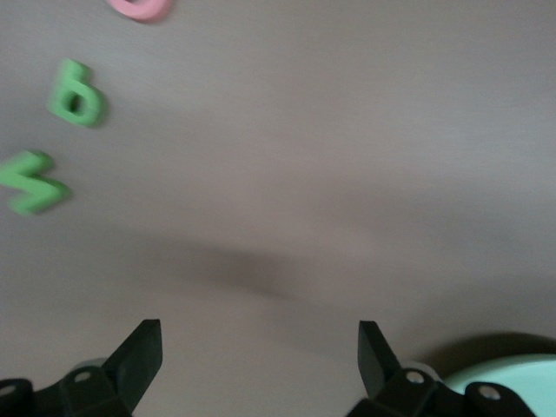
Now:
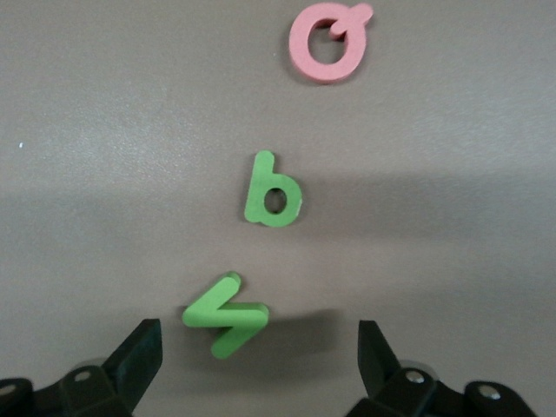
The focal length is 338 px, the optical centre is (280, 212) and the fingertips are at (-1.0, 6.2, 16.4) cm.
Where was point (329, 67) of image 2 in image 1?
[132, 6]
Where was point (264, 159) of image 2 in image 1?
[69, 67]
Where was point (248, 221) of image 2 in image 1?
[50, 112]
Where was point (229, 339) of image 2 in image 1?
[25, 199]
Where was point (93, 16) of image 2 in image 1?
out of view
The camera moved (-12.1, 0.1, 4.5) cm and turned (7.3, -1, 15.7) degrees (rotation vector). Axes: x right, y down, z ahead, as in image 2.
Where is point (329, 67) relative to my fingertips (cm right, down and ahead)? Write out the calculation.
Same point in image 1: (132, 6)
Lens distortion: small
Without the rotation = (132, 6) rotated by (-7.3, 1, -15.7) degrees = (106, 105)
Disparity in x = 106 − 329 = -223 px
Pixels from centre = 106 − 280 = -174 px
Depth = (focal length × move right − pixels from centre × move ahead) ÷ disparity = (338 × (-12.1) − (-174) × 4.5) ÷ (-223) = (-4089.8 − (-783)) ÷ (-223) = -3306.8 ÷ (-223) = 14.8 cm
Right of the camera = (x − centre x) × depth ÷ focal length = (329 − 280) × 14.8 ÷ 338 = 2.1 cm
Down from the camera = (y − centre y) × depth ÷ focal length = (67 − 212) × 14.8 ÷ 338 = -6.3 cm
From the fingertips = (right, down, depth) − fingertips = (2.1, -6.3, 14.8) − (-1.0, 6.2, 16.4) = (3.1, -12.5, -1.6) cm
If I closed now, would that point be between the fingertips? no
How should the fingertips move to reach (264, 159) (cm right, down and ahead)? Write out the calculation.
Same point in image 1: (69, 67)
Lens distortion: small
Without the rotation = (69, 67) rotated by (-7.3, 1, -15.7) degrees = (60, 174)
Disparity in x = 60 − 264 = -204 px
Pixels from centre = 60 − 280 = -220 px
Depth = (focal length × move right − pixels from centre × move ahead) ÷ disparity = (338 × (-12.1) − (-220) × 4.5) ÷ (-204) = (-4089.8 − (-990)) ÷ (-204) = -3099.8 ÷ (-204) = 15.2 cm
Right of the camera = (x − centre x) × depth ÷ focal length = (264 − 280) × 15.2 ÷ 338 = -0.7 cm
Down from the camera = (y − centre y) × depth ÷ focal length = (159 − 212) × 15.2 ÷ 338 = -2.4 cm
From the fingertips = (right, down, depth) − fingertips = (-0.7, -2.4, 15.2) − (-1.0, 6.2, 16.4) = (0.3, -8.6, -1.2) cm
If I closed now, would that point be between the fingertips? no
